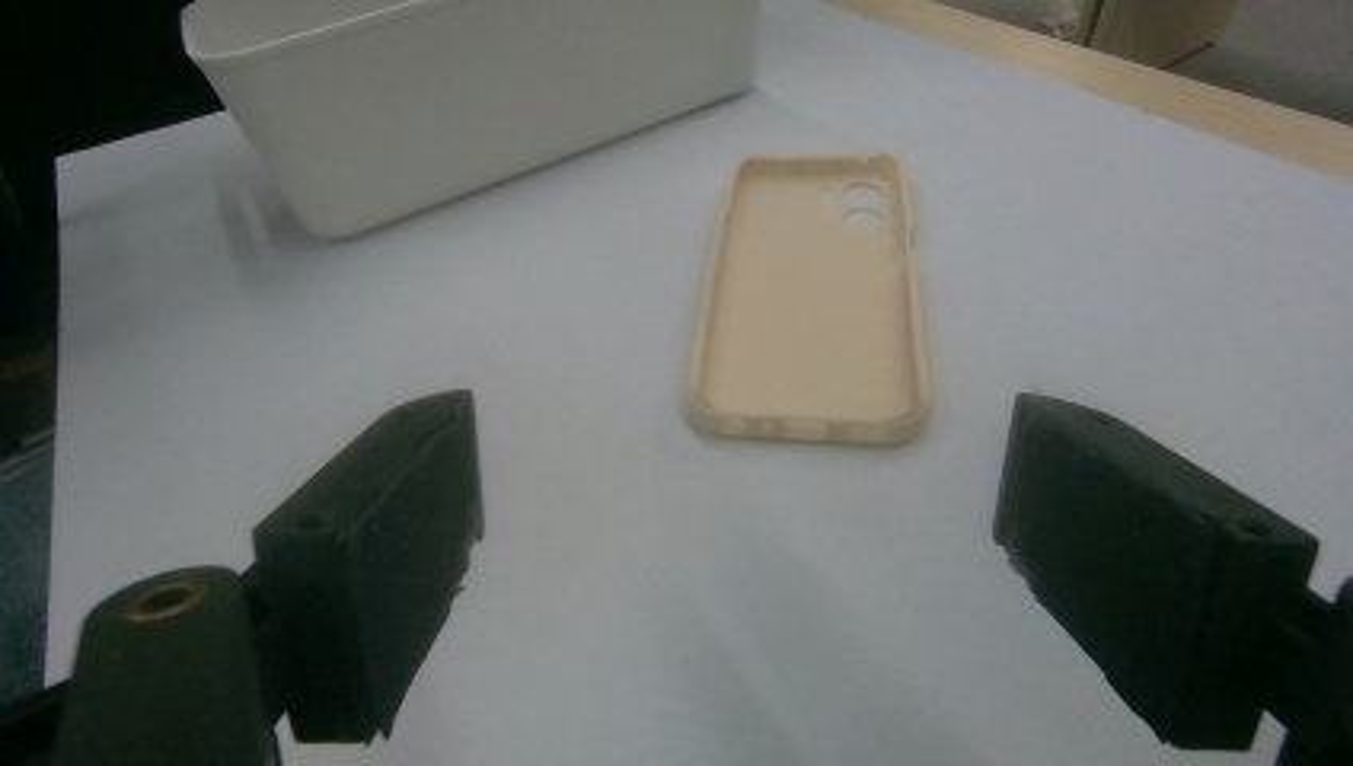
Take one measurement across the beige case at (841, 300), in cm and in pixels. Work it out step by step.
True size ≈ 8.1 cm
Edges: (706, 300), (917, 300)
Size in the image = 917 − 706 = 211 px
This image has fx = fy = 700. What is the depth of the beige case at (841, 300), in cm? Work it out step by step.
Depth = focal length × true size / size in the image = 700 × 8.1 / 211 = 26.9 cm
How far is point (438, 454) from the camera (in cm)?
8.2
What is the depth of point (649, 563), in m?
0.206
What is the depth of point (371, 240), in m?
0.337
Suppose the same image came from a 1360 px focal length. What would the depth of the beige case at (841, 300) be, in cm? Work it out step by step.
Depth = focal length × true size / size in the image = 1360 × 8.1 / 211 = 52.2 cm
